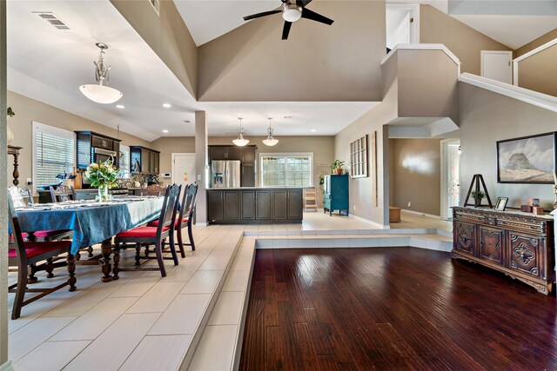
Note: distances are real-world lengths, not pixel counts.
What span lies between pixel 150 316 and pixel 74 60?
3.53 metres

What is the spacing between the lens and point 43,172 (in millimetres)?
4660

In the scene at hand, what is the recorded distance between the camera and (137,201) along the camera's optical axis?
3021 millimetres

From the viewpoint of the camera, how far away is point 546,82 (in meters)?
4.65

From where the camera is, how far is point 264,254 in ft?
14.4

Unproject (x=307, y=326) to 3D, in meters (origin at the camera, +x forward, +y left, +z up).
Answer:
(2.12, -0.24, -1.15)

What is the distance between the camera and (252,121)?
6812mm

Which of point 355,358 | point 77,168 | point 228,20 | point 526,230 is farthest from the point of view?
point 77,168

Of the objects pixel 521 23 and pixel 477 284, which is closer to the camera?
pixel 477 284

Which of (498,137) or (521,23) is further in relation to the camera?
(521,23)

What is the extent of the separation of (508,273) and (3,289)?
445 centimetres

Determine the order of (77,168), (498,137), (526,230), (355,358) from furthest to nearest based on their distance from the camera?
(77,168) → (498,137) → (526,230) → (355,358)

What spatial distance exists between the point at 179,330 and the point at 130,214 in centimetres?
149

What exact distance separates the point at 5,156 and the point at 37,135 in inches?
183

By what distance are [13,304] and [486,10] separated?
871 cm

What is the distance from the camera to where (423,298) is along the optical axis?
264 cm

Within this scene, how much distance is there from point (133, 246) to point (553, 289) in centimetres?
465

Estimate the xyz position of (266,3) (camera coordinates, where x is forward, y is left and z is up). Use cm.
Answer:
(459, 21, 322)

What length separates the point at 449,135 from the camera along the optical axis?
527cm

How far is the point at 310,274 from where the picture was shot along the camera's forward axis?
3.33m

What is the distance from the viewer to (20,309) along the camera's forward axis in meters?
1.84

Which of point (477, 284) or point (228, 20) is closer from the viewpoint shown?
point (477, 284)

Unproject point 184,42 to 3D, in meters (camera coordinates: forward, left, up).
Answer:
(4.32, 1.57, 2.39)
